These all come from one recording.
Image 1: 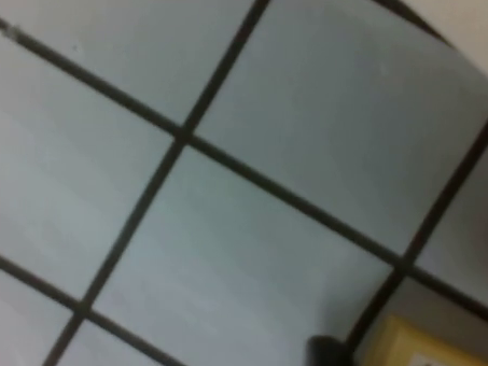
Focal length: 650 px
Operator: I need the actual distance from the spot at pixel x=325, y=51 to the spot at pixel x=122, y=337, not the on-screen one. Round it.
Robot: 8 centimetres
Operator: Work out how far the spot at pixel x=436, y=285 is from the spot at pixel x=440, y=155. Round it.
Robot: 3 centimetres
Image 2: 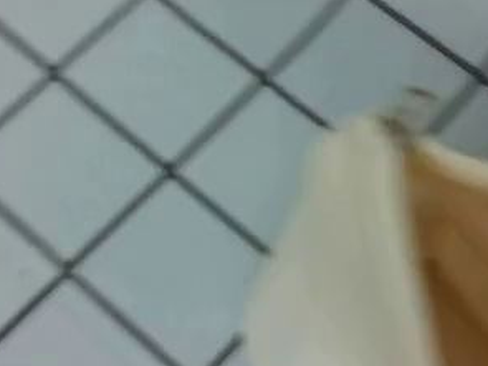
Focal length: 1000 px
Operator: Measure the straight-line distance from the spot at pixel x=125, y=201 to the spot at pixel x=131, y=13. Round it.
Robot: 7 centimetres
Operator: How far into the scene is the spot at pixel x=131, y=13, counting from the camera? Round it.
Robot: 33 centimetres
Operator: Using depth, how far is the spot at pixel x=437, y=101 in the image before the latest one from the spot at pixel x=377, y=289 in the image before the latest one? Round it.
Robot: 4 centimetres
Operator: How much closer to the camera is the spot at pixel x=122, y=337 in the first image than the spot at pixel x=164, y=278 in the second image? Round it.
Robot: 15 centimetres
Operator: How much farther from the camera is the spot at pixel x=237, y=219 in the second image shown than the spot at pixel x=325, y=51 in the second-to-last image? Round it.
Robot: 16 centimetres
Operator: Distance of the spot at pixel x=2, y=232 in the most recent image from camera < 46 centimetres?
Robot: Yes
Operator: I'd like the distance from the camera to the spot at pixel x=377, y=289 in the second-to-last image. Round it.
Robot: 14 centimetres
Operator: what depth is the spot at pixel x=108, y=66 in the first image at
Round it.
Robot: 14 centimetres
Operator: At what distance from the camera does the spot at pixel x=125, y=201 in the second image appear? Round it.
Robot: 31 centimetres
